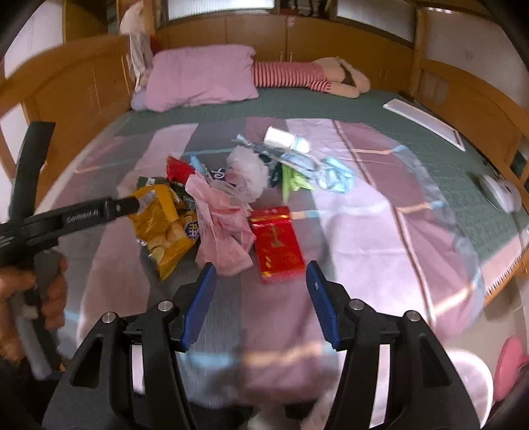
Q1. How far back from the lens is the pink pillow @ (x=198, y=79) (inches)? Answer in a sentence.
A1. The pink pillow @ (x=198, y=79) is at a depth of 27.4 in.

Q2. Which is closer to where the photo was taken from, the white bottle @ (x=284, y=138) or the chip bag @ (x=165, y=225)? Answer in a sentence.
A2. The nearer to the camera, of the white bottle @ (x=284, y=138) and the chip bag @ (x=165, y=225), is the chip bag.

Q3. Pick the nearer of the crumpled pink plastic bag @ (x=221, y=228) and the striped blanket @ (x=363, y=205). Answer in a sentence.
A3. Of the crumpled pink plastic bag @ (x=221, y=228) and the striped blanket @ (x=363, y=205), the one in front from the camera's view is the crumpled pink plastic bag.

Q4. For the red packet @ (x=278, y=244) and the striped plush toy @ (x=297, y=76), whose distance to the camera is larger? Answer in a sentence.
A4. Of the red packet @ (x=278, y=244) and the striped plush toy @ (x=297, y=76), the more distant from the viewpoint is the striped plush toy.

